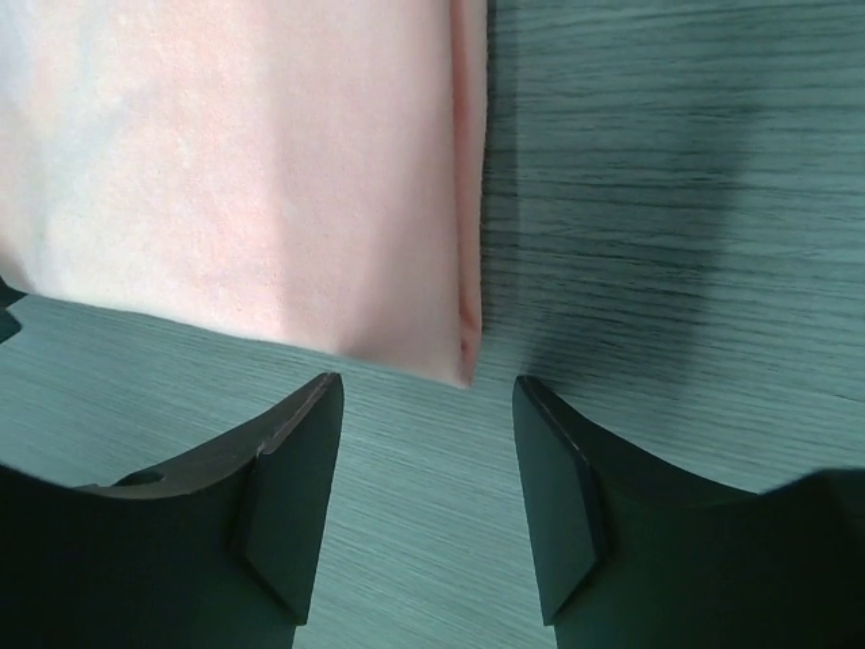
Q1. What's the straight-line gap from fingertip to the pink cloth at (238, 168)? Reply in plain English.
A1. My estimate: 0.08 m.

